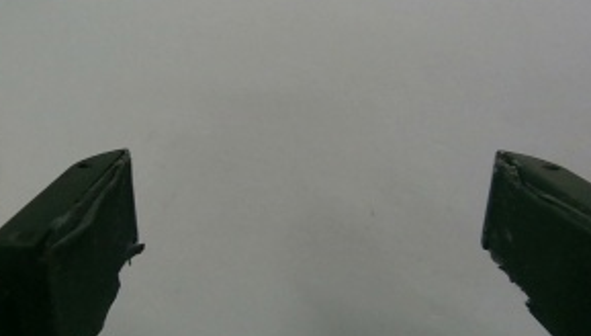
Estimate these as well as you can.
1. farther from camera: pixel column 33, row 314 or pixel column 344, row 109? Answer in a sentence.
Pixel column 344, row 109 sits farther back.
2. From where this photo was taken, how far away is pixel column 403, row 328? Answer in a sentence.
It's roughly 143 mm from the lens.
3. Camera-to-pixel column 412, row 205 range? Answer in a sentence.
That's 166 mm.
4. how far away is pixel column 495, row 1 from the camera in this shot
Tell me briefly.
Maybe 232 mm.
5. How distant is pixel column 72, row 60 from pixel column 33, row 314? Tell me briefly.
173 mm
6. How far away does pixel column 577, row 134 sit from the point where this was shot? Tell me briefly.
Close to 185 mm.
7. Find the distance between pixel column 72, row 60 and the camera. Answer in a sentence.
It's roughly 205 mm from the lens.
